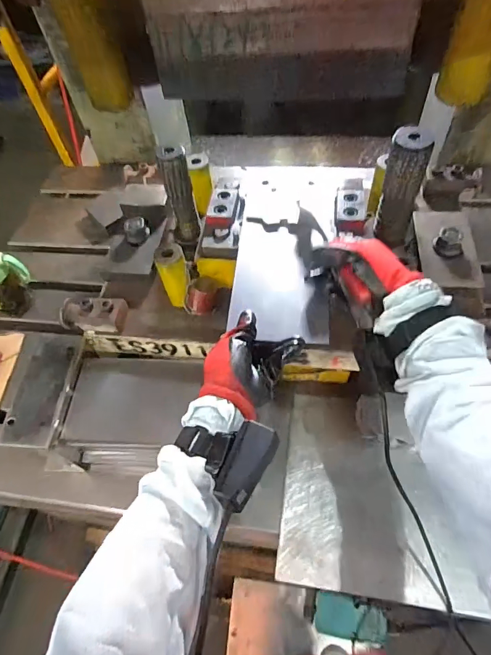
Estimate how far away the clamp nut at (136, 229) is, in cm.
65.6
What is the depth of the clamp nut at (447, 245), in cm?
58.6
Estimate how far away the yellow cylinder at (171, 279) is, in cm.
56.9
